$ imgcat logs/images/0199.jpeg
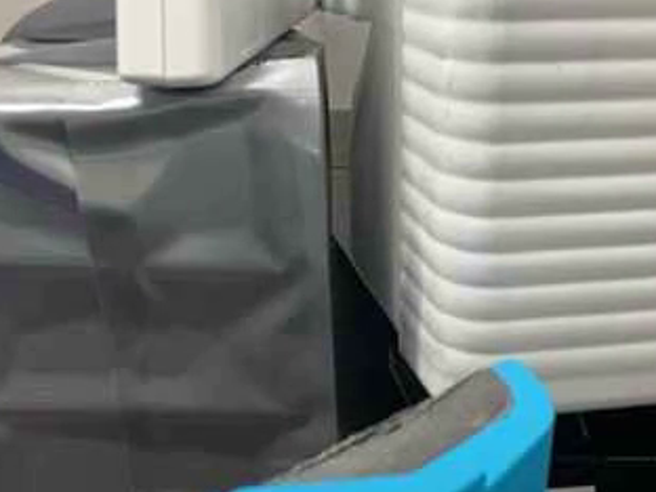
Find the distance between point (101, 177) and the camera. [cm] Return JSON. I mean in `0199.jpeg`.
{"value_cm": 19.6}

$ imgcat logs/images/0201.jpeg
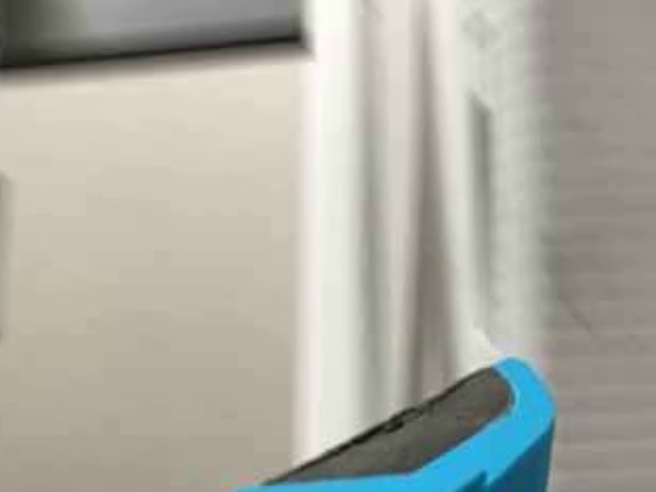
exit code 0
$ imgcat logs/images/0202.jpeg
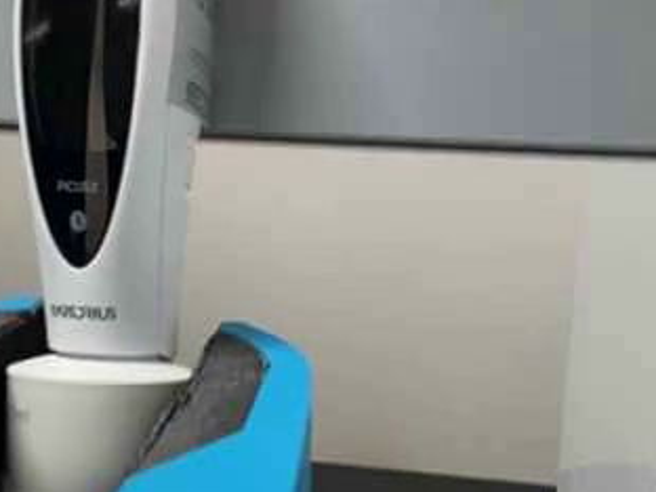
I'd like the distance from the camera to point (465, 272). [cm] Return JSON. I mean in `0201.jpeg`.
{"value_cm": 28.7}

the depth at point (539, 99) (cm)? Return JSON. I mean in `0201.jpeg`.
{"value_cm": 24.0}

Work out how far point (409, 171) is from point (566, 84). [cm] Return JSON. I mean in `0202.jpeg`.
{"value_cm": 60.4}

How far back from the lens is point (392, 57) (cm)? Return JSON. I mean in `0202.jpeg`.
{"value_cm": 18.5}

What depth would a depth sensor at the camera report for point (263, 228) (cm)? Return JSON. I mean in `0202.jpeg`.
{"value_cm": 83.3}

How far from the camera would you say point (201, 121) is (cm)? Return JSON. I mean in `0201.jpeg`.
{"value_cm": 93.7}

